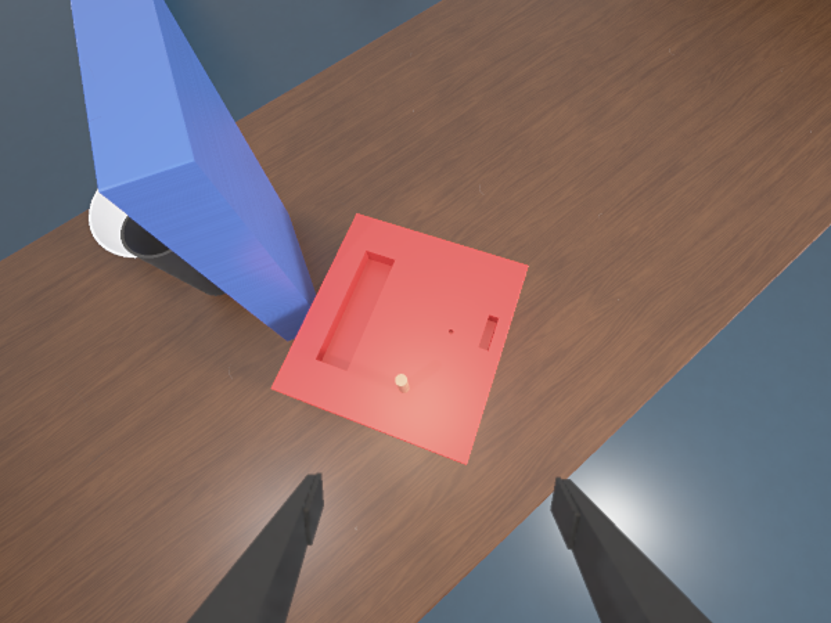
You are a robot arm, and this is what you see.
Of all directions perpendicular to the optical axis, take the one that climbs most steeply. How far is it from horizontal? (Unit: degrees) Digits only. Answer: 21
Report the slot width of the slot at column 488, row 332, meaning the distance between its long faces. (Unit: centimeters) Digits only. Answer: 1.0
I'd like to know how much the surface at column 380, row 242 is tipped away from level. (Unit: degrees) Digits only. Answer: 0
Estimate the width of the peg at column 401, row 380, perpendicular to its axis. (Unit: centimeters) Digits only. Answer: 1.0
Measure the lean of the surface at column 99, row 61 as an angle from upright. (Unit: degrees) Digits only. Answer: 90
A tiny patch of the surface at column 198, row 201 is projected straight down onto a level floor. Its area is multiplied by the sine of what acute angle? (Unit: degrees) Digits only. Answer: 0
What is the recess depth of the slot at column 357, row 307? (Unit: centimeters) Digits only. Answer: 1.7
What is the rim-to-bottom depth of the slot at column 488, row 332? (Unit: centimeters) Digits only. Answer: 1.4
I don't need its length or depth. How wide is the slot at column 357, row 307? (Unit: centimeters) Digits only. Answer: 3.1
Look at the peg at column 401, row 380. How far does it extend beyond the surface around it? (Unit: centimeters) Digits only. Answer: 3.8
